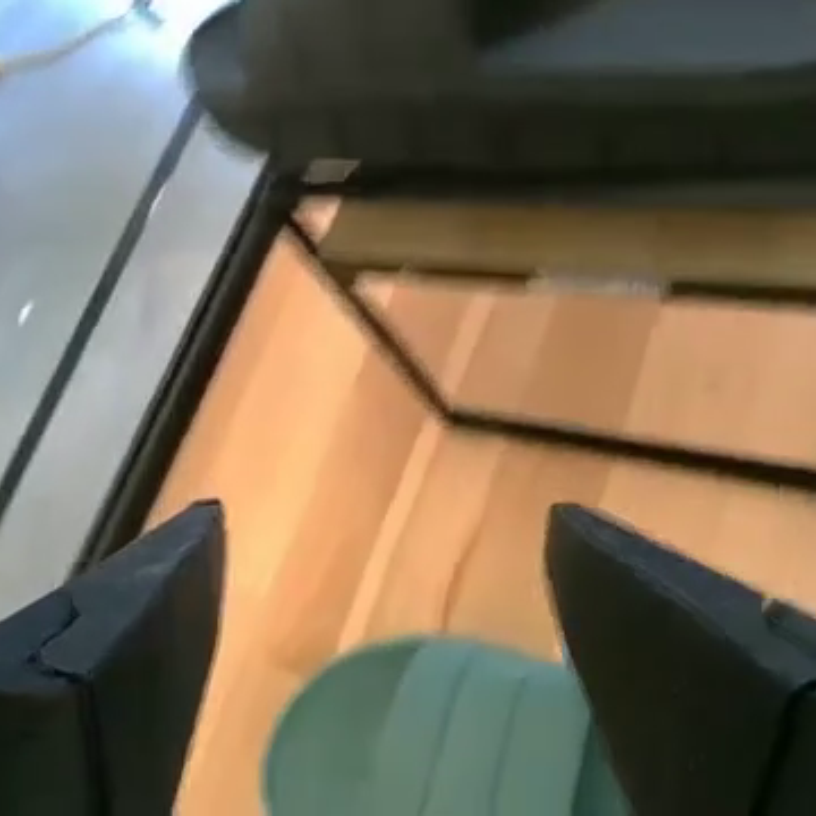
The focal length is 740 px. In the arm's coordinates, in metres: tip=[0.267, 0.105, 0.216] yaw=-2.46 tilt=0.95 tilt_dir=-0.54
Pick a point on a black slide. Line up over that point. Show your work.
Black slide: pixel (678, 87)
Going straight down, the gripper lands at: (568, 702)
Offset right in the image ≈ 0.063 m
Offset up in the image ≈ 0.103 m
Image right, in the arm's axes = (cos(yaw), sin(yaw)) = (cos(-2.46), sin(-2.46)) = (-0.777, -0.630)
Image up, in the arm's axes = (-sin(yaw), cos(yaw)) = (0.630, -0.777)
Move = offset right × image right + offset up × image up = 0.063 × (-0.777, -0.630) + 0.103 × (0.630, -0.777) = (0.016, -0.120) m
Goal = tip + move = (0.267, 0.105) + (0.016, -0.120) = (0.283, -0.015) m
Distance to move = √(0.016² + (-0.120)²) = 0.121 m
Lined up already (within 0.02 m)? 0.121 ≥ 0.02, so no
